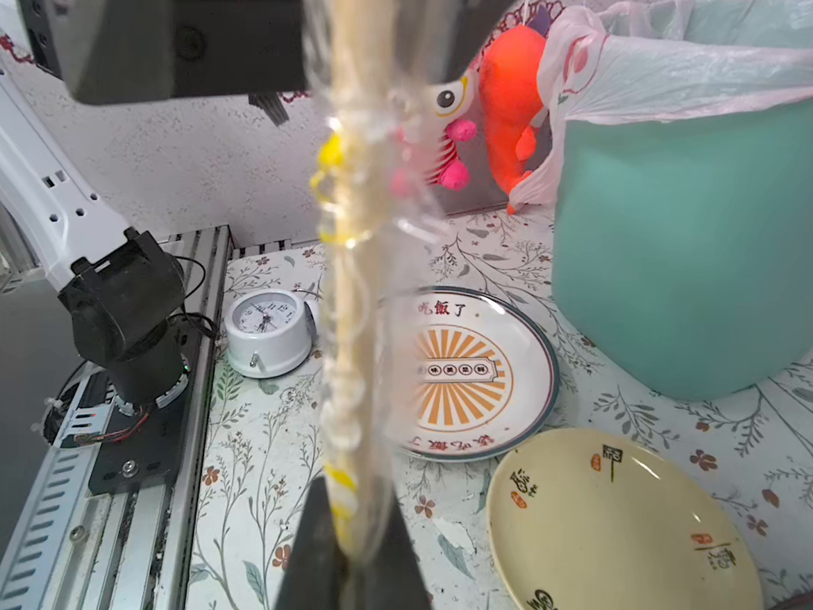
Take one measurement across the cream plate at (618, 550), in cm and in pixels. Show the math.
Actual size ≈ 15.2 cm
Edge pixels: (491, 548), (747, 548)
Size in the image = 747 − 491 = 256 px
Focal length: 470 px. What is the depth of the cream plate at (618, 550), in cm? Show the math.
Depth = focal length × actual size / size in the image = 470 × 15.2 / 256 = 27.9 cm
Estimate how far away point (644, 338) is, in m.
0.39
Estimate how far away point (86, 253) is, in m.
0.36
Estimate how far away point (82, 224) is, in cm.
36.7
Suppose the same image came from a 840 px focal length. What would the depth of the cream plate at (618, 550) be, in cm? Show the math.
Depth = focal length × actual size / size in the image = 840 × 15.2 / 256 = 49.9 cm
